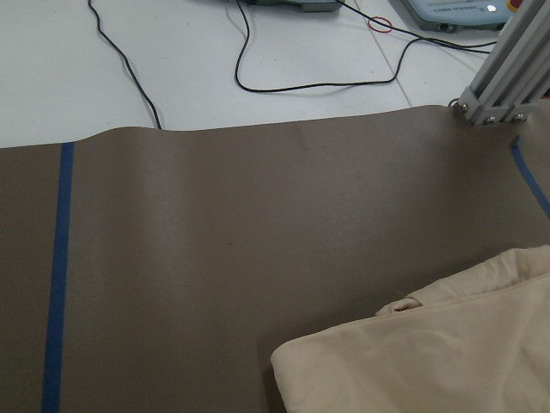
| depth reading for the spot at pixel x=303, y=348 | 26 cm |
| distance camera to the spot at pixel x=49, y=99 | 50 cm |
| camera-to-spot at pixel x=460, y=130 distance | 39 cm |
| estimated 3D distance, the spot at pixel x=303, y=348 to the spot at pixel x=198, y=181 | 16 cm |
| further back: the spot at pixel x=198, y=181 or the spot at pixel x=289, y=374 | the spot at pixel x=198, y=181 |
